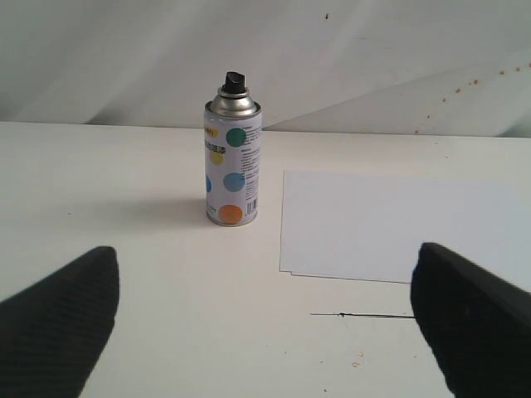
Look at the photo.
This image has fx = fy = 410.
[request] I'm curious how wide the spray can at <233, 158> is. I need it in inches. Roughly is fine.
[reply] About 2 inches
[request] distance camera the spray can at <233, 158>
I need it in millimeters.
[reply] About 420 millimeters
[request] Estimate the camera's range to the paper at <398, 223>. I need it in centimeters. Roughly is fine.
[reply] About 48 centimeters
